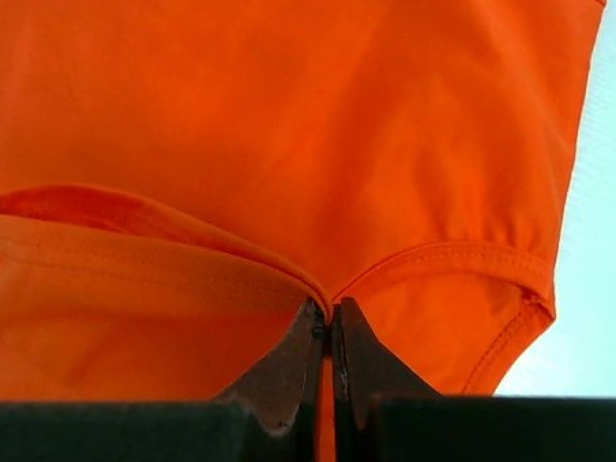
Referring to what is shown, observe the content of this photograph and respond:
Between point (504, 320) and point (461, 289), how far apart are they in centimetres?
2.5

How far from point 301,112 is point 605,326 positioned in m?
0.166

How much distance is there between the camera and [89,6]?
246 mm

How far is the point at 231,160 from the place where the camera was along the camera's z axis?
0.237 m

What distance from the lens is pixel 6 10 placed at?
24.8 cm

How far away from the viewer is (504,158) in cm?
22.5

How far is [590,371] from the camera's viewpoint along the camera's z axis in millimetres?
233

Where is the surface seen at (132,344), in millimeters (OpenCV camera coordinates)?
(-70, 45, 219)

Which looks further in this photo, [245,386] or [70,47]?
[70,47]

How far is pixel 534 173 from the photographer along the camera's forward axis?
0.726ft

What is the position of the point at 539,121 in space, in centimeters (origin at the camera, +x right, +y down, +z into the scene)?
(9.8, -4.7, 22.5)

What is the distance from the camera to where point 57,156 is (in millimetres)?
241

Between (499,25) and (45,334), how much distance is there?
23.4 cm

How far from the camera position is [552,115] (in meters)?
0.233

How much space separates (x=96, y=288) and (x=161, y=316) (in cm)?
2.6

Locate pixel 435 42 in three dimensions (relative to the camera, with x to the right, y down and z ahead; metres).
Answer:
(0.057, -0.084, 0.237)

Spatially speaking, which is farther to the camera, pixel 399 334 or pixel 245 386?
pixel 399 334

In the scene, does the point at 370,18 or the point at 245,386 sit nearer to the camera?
the point at 245,386

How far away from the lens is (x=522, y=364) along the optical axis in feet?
0.766

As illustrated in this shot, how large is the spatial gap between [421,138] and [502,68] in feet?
0.151

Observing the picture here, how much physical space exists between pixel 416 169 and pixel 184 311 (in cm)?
11.2
